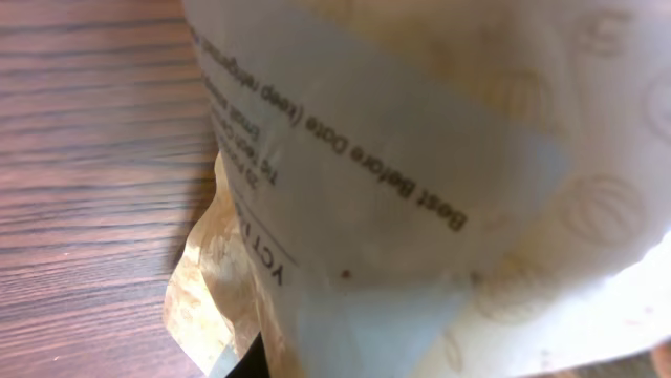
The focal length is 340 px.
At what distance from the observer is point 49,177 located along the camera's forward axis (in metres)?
0.148

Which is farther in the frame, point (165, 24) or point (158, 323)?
point (158, 323)

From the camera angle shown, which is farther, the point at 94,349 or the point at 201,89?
the point at 94,349

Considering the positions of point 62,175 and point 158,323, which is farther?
point 158,323

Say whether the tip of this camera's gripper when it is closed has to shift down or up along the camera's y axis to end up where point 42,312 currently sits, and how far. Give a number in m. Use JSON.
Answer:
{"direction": "down", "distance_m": 0.029}

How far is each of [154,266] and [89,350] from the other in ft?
0.213

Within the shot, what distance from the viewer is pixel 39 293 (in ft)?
0.548

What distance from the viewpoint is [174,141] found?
0.161 meters

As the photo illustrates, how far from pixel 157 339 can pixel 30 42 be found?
168mm

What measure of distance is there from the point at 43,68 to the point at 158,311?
0.449 ft

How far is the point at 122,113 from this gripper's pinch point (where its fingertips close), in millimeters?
126

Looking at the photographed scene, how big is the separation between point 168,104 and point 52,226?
7.8 cm

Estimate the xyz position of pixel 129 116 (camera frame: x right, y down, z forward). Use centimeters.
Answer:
(-9.0, -3.2, 14.9)

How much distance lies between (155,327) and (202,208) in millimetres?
84

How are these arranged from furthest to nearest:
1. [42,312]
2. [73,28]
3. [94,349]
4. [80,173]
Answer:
[94,349], [42,312], [80,173], [73,28]

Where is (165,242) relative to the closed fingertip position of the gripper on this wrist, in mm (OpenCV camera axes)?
(-89, -6, 86)

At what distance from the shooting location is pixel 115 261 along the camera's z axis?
6.89 inches

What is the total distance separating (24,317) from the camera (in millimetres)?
170

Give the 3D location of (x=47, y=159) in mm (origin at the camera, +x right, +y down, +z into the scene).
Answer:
(-122, -12, 144)

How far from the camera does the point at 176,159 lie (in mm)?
165

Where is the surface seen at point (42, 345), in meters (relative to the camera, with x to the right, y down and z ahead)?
(-0.155, 0.084, 0.180)

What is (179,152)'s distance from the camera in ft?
0.539

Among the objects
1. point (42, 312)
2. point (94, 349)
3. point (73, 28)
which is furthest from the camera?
point (94, 349)

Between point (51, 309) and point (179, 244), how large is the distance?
0.070m

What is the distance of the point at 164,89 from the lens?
0.493 feet

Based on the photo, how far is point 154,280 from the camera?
0.616 feet
